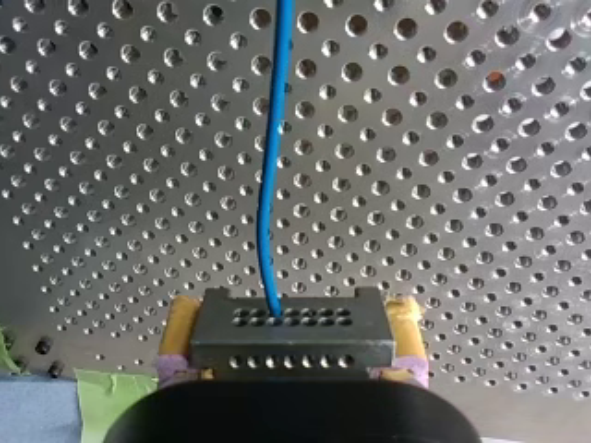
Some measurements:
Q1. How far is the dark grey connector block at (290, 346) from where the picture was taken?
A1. About 10.3cm.

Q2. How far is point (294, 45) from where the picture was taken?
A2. About 24.0cm.

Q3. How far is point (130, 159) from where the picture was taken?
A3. About 28.9cm.

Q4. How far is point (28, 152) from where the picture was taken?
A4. About 29.5cm.

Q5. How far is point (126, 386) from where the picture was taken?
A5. About 42.8cm.

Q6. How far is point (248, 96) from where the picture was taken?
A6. About 25.8cm.

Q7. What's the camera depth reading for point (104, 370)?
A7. About 41.9cm.

